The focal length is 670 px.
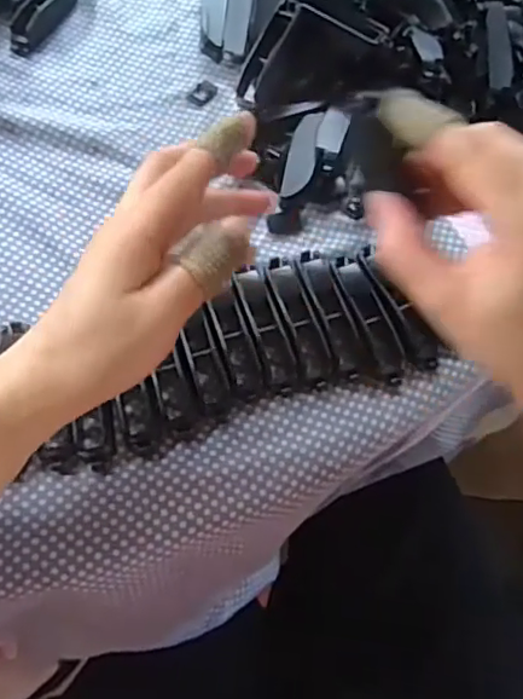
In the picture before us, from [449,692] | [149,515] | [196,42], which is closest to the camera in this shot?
[149,515]

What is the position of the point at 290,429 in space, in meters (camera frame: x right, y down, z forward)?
(0.015, 0.039, 0.349)

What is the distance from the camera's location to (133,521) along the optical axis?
33.1 cm

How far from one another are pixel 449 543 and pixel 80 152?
50.4 centimetres

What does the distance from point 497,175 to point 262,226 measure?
0.181 meters

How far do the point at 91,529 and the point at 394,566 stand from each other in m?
0.410

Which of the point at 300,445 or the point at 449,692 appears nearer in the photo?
the point at 300,445

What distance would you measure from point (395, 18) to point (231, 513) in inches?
12.44

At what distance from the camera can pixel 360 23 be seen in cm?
39.4

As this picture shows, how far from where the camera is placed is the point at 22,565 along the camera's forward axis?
32.5 centimetres

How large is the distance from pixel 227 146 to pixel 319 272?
11.3 centimetres

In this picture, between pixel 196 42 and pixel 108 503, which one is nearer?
pixel 108 503

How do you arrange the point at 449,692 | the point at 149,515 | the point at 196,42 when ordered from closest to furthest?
1. the point at 149,515
2. the point at 196,42
3. the point at 449,692

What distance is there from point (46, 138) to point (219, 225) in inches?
8.02

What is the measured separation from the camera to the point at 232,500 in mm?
335

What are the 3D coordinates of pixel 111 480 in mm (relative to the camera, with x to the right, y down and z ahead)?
(-72, 61, 337)

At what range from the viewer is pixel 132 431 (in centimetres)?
34.6

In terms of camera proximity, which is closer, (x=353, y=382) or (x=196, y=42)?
(x=353, y=382)

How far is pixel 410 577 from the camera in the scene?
65.9 cm

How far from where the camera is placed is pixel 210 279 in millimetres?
264

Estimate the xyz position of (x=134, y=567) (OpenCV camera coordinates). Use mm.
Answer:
(-59, 100, 332)

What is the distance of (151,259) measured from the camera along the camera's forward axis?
264 mm

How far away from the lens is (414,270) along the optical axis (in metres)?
0.259
